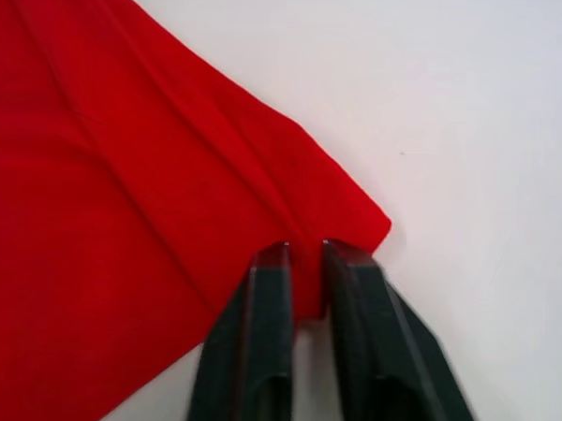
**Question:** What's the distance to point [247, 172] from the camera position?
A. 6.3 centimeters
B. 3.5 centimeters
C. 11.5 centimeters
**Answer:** C. 11.5 centimeters

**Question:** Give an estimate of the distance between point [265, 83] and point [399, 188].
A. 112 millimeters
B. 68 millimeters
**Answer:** B. 68 millimeters

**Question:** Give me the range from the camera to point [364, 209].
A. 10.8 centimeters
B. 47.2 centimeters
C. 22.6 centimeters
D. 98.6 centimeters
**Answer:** A. 10.8 centimeters

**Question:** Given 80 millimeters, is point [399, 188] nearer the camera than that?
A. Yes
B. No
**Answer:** B. No

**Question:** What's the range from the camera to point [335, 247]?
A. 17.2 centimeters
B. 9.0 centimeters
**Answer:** B. 9.0 centimeters

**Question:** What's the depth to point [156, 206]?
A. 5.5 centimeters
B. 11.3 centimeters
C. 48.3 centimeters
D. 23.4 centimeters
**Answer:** B. 11.3 centimeters

